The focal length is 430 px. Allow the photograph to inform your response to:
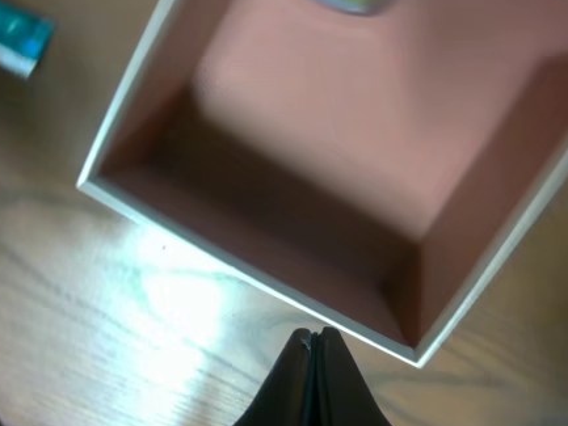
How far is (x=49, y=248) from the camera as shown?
1.009 feet

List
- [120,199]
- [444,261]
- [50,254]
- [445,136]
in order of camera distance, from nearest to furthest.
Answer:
[120,199] < [444,261] < [445,136] < [50,254]

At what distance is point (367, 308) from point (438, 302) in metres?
0.047

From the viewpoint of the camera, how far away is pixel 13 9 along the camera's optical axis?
0.270 metres

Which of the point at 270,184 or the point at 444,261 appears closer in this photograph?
the point at 444,261

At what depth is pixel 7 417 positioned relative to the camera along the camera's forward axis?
1.126 ft

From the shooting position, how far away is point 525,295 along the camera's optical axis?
0.302 m

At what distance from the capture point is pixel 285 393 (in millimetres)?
68

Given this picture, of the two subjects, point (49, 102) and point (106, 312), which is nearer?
point (49, 102)

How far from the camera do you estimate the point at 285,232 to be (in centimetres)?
29.7

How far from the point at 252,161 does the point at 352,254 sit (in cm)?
9.5

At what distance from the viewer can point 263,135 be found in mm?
282

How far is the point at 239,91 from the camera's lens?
0.276 metres

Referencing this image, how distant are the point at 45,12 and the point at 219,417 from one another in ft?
1.009

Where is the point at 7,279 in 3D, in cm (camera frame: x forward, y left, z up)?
(31.5, 19.6, -4.7)

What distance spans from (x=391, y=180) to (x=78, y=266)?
228 mm

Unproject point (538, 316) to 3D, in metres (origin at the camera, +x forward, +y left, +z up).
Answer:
(0.305, -0.190, -0.077)

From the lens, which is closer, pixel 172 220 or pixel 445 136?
pixel 172 220

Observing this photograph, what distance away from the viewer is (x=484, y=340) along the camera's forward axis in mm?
312

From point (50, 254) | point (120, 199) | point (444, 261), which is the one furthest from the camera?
point (50, 254)

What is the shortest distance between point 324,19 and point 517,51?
0.411 ft

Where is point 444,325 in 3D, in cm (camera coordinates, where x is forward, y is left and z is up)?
(22.6, -8.7, -6.1)

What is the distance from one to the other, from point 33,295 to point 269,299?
0.169 meters
